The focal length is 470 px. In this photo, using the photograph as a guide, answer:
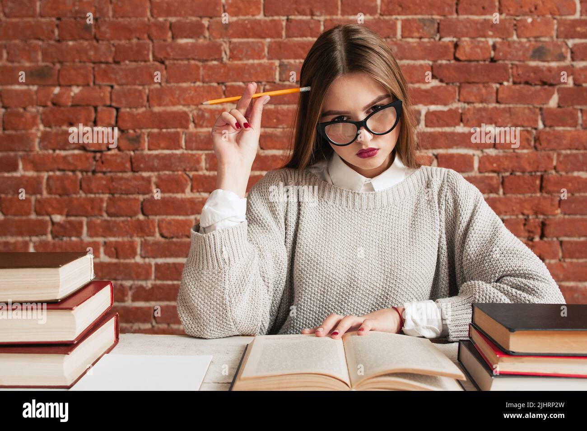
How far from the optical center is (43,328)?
674mm

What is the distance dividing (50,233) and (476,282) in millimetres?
1608

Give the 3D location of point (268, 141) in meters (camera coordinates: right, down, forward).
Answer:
(-0.10, -0.29, 1.83)

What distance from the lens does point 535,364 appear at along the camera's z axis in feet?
2.09

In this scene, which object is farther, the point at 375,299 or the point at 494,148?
the point at 494,148

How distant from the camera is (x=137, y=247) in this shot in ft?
6.11

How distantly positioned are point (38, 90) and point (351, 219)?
1.39m

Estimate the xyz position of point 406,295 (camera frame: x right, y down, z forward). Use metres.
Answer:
(0.29, 0.20, 1.19)

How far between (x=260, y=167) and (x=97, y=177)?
0.65 metres

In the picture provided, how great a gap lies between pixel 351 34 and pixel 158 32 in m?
0.93

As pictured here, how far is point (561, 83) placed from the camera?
1.77 meters

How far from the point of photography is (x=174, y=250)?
186 centimetres

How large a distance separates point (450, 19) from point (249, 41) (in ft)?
2.51

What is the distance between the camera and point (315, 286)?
1197 millimetres

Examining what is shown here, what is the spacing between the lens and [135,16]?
1795mm

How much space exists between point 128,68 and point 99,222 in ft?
2.01

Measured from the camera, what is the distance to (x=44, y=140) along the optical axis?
184 centimetres

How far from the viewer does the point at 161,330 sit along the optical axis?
1911mm

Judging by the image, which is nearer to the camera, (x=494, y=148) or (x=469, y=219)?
(x=469, y=219)

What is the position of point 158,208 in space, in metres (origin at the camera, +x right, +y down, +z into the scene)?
(-0.54, -0.03, 1.85)

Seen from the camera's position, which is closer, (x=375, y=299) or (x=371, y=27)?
(x=375, y=299)
